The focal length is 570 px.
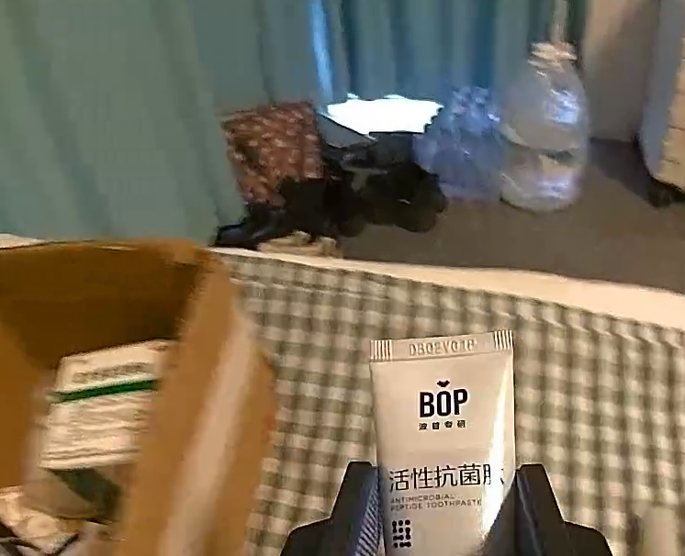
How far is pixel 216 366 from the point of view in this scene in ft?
0.898

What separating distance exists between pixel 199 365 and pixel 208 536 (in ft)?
0.269

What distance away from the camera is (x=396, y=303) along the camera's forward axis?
0.409 meters

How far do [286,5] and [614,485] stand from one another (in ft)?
5.956

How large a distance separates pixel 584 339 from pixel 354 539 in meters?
0.321

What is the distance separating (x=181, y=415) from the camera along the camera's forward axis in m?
0.237

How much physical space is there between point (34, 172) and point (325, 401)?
794 mm

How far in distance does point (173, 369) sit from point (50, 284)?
159 millimetres

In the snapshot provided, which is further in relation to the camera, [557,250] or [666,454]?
[557,250]

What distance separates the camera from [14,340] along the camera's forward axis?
1.281 ft

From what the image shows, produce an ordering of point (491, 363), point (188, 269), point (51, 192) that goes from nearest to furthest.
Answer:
point (491, 363) → point (188, 269) → point (51, 192)

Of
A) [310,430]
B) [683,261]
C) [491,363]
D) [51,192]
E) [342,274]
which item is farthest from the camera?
[683,261]

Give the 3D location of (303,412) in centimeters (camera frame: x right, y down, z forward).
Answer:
(-2.8, 9.1, 38.1)

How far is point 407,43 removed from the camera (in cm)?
195.7

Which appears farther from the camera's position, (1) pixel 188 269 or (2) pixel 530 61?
(2) pixel 530 61

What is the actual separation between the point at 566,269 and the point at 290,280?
1.089m

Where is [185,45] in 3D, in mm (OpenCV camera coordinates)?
(-387, -551, 1232)

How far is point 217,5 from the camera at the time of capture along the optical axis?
1.429 metres

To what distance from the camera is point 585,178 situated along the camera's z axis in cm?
164.9

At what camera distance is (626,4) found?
152.3 centimetres

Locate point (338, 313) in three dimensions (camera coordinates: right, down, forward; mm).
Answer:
(-3, 26, 416)

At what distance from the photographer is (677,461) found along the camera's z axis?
306 mm
